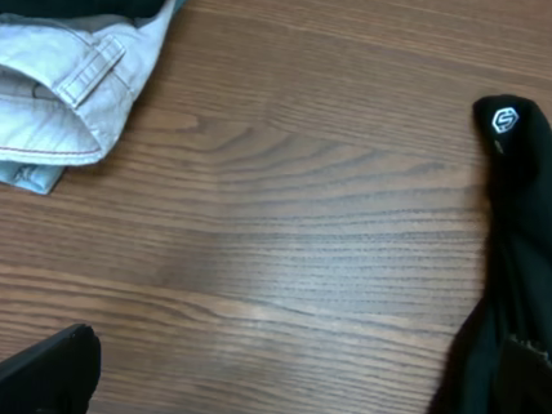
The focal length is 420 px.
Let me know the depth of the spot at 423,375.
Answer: 276mm
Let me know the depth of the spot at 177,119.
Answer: 304mm
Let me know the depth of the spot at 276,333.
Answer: 276mm
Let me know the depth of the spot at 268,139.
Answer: 306mm
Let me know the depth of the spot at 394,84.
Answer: 326mm
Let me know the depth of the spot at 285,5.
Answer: 335mm
